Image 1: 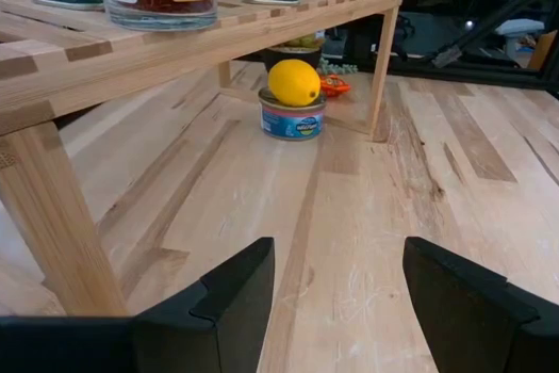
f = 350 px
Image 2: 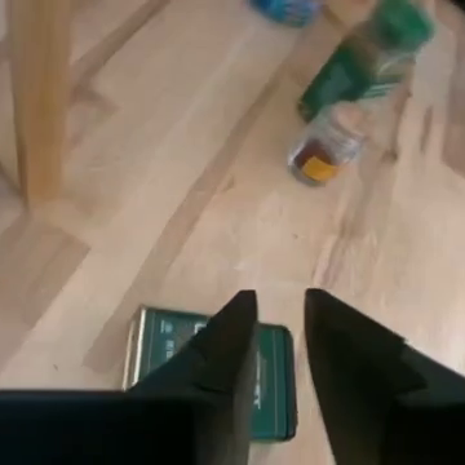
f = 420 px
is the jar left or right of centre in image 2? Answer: Right.
